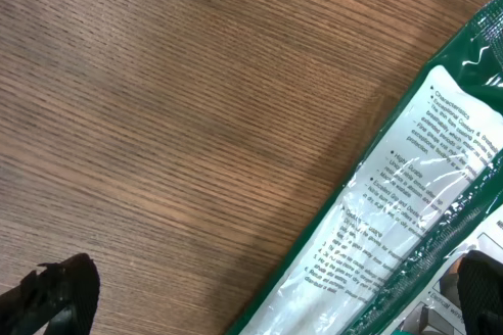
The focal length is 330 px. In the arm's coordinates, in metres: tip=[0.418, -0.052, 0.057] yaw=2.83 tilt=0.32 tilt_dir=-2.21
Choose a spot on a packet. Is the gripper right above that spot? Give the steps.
Packet: at (456, 150)
Where the gripper would land: (269, 203)
Gap right in the image: about 0.085 m
Gap up in the image: about 0.027 m
Image right, in the arm's axes = (cos(yaw), sin(yaw)) = (cos(2.83), sin(2.83)) = (-0.952, 0.307)
Image up, in the arm's axes = (-sin(yaw), cos(yaw)) = (-0.307, -0.952)
Move = gap right * image right + gap up * image up = 0.085 * (-0.952, 0.307) + 0.027 * (-0.307, -0.952) = (-0.089, 0.000) m
Goal = tip + move = (0.418, -0.052) + (-0.089, 0.000) = (0.329, -0.052) m
Distance to move = sqrt((-0.089)^2 + 0.000^2) = 0.089 m
Lined up (within 0.02 m)? 0.089 >= 0.02, so no
